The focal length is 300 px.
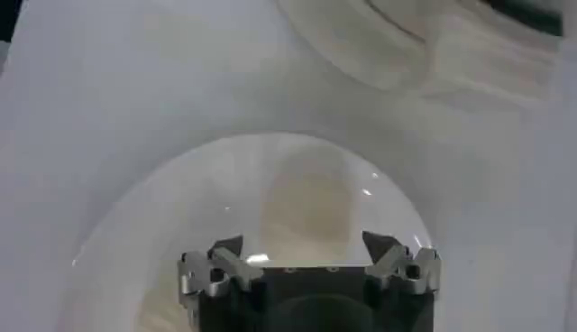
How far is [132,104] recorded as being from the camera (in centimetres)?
24.1

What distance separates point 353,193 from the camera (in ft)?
0.893

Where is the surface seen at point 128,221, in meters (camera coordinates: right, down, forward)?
(-0.123, 0.037, 0.223)

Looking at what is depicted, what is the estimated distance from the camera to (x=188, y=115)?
252 mm

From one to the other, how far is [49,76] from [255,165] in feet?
0.561

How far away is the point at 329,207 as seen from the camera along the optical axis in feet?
0.892

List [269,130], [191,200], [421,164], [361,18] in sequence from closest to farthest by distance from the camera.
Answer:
[361,18] → [191,200] → [269,130] → [421,164]

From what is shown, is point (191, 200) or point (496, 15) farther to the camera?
point (191, 200)

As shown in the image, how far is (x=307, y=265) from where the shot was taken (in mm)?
273

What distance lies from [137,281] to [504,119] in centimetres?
41.4

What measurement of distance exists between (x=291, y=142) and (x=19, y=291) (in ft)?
0.763

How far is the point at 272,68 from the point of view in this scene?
273 mm

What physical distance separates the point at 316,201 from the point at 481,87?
153 millimetres

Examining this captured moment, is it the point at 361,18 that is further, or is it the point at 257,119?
the point at 257,119

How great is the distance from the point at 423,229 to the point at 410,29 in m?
0.176

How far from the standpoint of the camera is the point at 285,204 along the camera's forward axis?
0.863ft

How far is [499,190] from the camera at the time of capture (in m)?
0.342

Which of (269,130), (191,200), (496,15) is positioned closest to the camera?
(496,15)

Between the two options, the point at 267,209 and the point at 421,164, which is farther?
the point at 421,164

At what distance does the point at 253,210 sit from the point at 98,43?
183 mm

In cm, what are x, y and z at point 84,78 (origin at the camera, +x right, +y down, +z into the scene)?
(-16.3, -7.3, 23.2)

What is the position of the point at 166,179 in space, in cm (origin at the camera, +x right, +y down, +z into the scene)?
(-9.7, 0.6, 23.0)

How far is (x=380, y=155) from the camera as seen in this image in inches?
11.88
